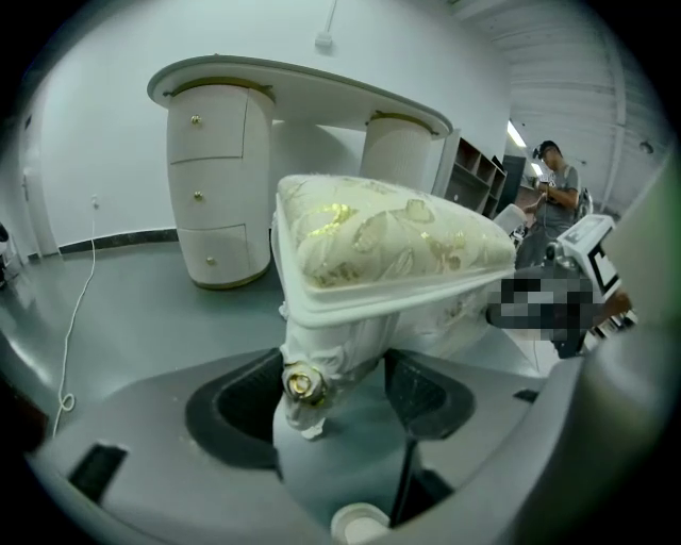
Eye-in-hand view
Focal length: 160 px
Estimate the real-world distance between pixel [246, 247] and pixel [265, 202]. About 17.8 cm.
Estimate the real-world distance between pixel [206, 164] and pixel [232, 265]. About 33.8 cm.
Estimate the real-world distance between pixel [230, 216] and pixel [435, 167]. About 134.5 cm.
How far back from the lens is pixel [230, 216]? Estimated at 43.4 cm.
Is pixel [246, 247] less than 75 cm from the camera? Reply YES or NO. YES
